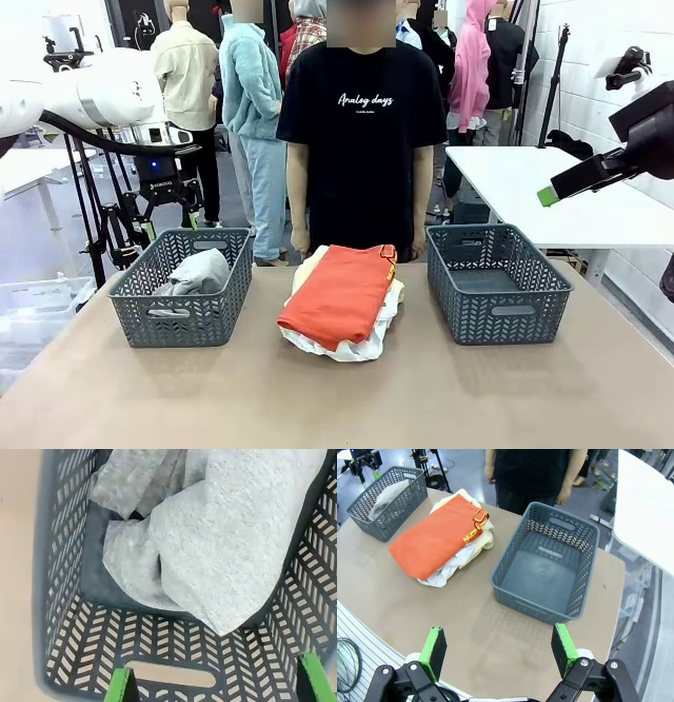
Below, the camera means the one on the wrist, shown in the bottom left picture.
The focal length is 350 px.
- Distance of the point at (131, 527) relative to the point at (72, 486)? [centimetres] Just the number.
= 6.2
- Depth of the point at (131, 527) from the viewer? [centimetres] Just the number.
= 26.6
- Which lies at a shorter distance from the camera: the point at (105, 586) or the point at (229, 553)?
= point at (229, 553)
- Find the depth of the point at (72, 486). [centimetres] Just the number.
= 22.0
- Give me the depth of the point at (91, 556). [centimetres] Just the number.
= 33.6
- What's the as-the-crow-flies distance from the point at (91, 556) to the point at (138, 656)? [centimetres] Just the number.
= 10.6
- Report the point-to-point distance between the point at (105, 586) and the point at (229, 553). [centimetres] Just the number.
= 17.3
